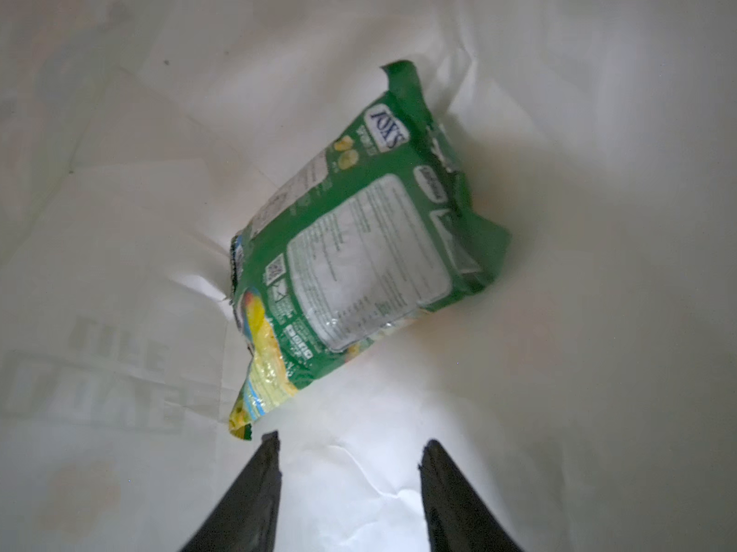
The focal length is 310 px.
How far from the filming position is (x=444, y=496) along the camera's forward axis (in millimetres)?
83

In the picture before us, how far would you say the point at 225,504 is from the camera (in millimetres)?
65

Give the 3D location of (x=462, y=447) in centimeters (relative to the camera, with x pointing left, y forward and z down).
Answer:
(-4.7, 16.1, 8.2)

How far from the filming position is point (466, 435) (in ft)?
0.526

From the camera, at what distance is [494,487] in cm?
15.3

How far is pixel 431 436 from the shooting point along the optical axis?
0.166 meters

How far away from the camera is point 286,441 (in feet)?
0.663

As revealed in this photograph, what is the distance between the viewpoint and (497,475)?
0.153 m

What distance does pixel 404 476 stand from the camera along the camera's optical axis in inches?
6.65

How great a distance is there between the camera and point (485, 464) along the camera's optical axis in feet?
0.511
